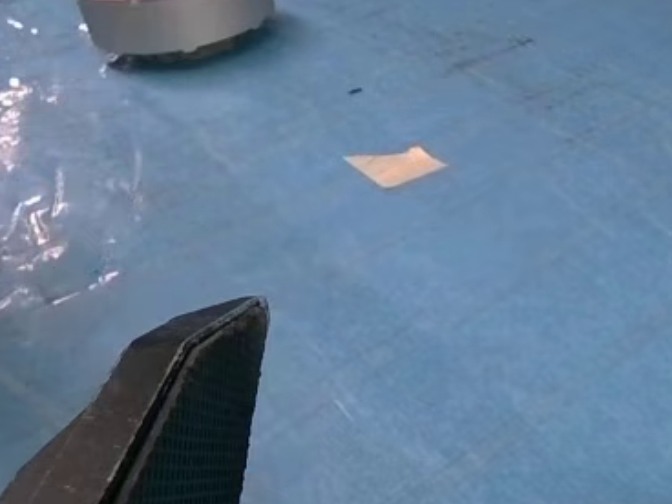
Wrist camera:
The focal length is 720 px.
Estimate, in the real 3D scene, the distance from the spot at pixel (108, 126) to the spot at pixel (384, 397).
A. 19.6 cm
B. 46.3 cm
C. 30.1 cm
A
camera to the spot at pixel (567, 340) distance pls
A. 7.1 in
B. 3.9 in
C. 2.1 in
A
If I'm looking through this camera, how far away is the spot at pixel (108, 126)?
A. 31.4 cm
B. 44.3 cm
A
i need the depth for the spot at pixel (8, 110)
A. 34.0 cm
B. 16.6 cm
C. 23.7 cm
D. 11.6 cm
A
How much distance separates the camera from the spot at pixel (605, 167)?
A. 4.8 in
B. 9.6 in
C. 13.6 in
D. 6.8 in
B
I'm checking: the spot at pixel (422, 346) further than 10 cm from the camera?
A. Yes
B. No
A
